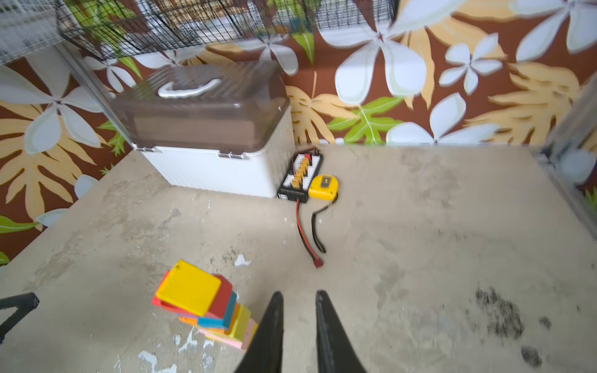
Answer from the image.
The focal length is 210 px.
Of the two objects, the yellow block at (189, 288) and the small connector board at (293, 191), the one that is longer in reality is the small connector board.
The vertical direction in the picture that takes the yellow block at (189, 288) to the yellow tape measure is up.
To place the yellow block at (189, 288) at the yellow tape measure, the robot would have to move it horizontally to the right in the image.
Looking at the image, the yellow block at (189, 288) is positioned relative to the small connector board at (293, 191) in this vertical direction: down.
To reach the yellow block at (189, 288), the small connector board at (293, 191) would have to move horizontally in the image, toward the left.
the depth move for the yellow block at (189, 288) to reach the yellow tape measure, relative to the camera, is farther
